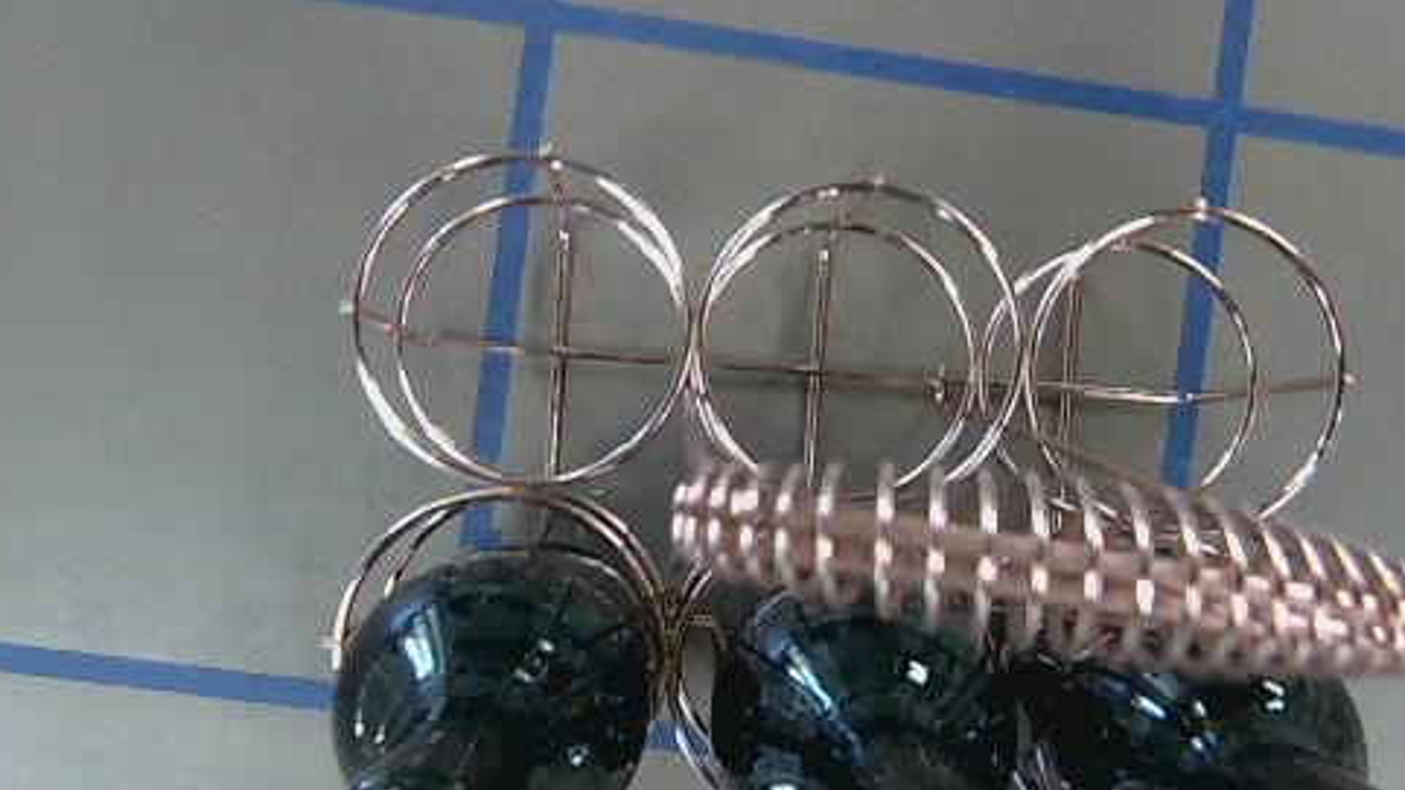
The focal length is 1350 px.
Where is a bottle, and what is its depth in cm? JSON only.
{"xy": [496, 683], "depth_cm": 26.6}
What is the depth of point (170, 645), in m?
0.459
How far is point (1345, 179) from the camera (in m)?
0.475
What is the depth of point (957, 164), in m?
0.466
